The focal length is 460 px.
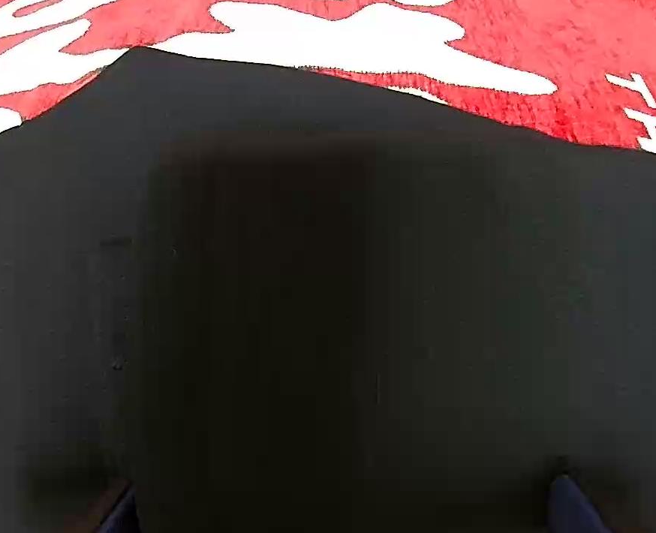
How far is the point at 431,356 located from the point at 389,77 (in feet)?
0.406

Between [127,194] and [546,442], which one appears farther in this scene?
[127,194]

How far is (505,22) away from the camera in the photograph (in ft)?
0.711

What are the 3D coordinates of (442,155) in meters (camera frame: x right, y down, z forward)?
(0.031, -0.032, 0.124)

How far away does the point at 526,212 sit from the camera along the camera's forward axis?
11.9 cm

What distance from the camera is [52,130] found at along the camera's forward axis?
0.141 meters

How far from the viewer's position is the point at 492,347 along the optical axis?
0.355ft

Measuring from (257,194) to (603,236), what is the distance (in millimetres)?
98

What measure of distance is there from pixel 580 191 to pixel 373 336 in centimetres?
7.7

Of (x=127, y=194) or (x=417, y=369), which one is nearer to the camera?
(x=417, y=369)

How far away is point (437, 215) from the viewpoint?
0.117m

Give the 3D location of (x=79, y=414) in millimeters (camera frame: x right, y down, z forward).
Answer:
(-66, 36, 105)

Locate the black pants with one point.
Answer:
[335, 311]

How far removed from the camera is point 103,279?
0.393ft

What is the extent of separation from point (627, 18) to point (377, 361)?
336mm

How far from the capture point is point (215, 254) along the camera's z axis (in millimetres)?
114

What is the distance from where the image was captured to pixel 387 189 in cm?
11.9
